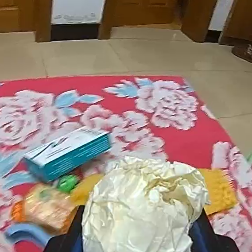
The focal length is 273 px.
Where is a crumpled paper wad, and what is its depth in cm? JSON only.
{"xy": [144, 227], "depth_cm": 9.2}
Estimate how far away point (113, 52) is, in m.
1.77
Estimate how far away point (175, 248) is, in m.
0.09
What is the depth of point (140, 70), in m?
1.66
